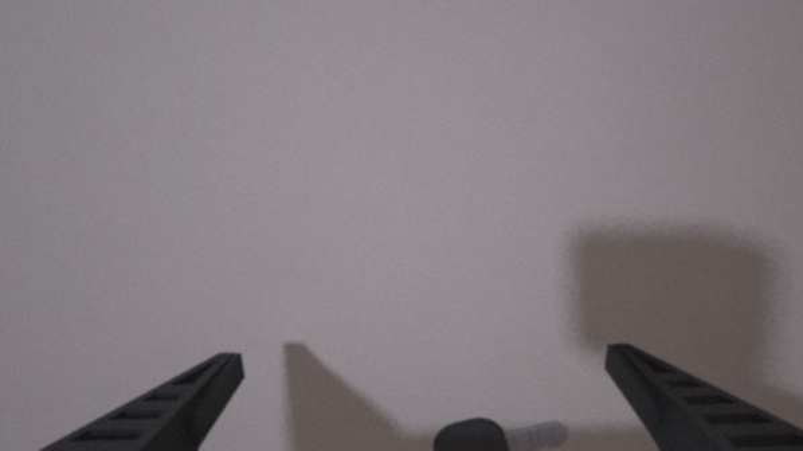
### What left-right and up-down translation of the end effector aligns it with the key at 496,438, leaving depth alone?
Correction is 2 cm to the right and 4 cm down.

### Which horizontal and vertical shift centers the end effector on the spot at 352,399?
Needs 2 cm to the left and 3 cm down to point at the spot at 352,399.

### Alignment to the spot at 304,132, two components please: lateral and vertical.
3 cm to the left and 5 cm up, then it's aligned.

### fingertips to the spot at 447,294, forward component along the tool axis only?
About 2 cm along the axis.

### After going 3 cm forward, am I still short of the key at 496,438?
no

